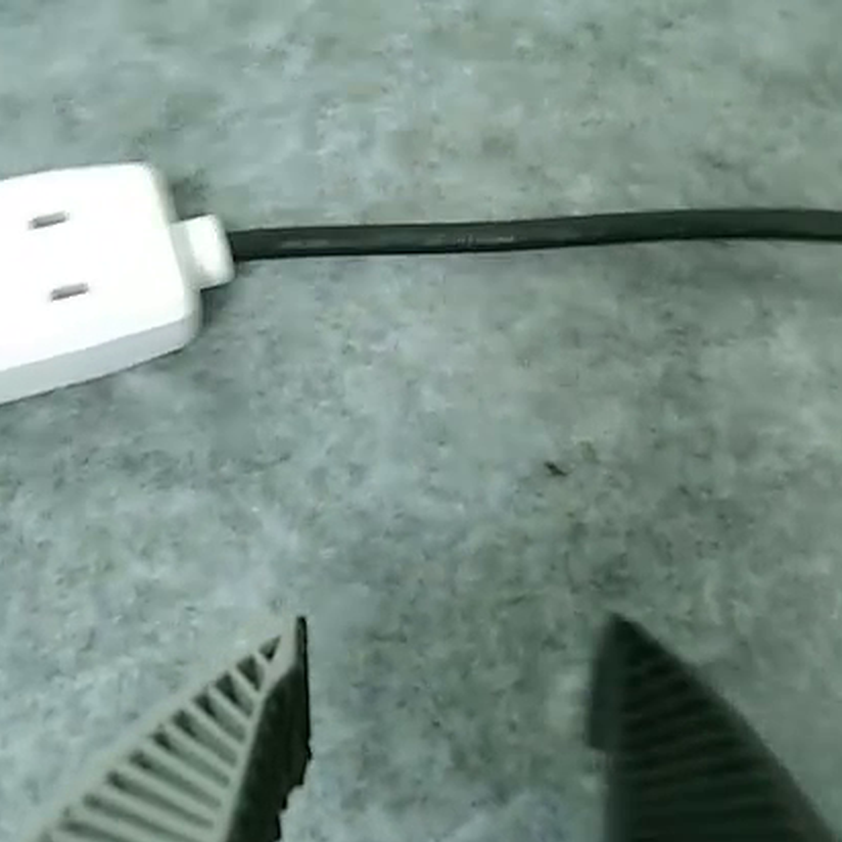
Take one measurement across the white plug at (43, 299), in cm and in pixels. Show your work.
Physical size ≈ 3.3 cm
Edge pixels: (13, 178), (65, 386)
Apparent size = √((65 − 13)² + (386 − 178)²) = 214 px
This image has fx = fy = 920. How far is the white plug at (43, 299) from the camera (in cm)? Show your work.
Depth = focal length × physical size / apparent size = 920 × 3.3 / 214 = 14.2 cm
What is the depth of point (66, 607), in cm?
15.6
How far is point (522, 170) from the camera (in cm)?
17.0
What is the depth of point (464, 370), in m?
0.164
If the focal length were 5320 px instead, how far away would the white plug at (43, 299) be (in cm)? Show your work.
Depth = focal length × physical size / apparent size = 5320 × 3.3 / 214 = 82.0 cm
